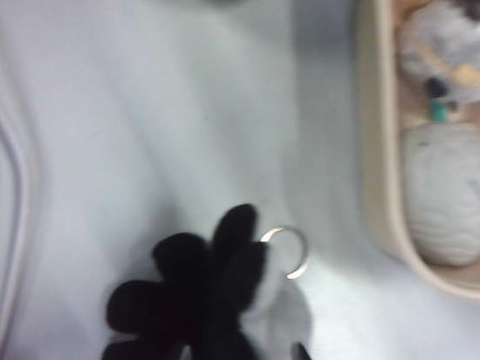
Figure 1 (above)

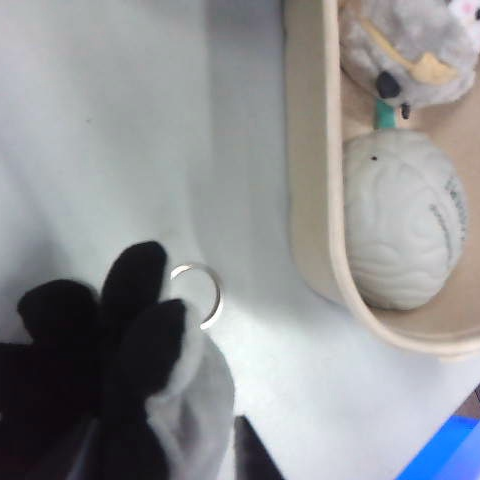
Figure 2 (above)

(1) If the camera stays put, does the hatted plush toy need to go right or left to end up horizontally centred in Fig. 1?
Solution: left
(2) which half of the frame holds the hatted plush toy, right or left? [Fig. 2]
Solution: left
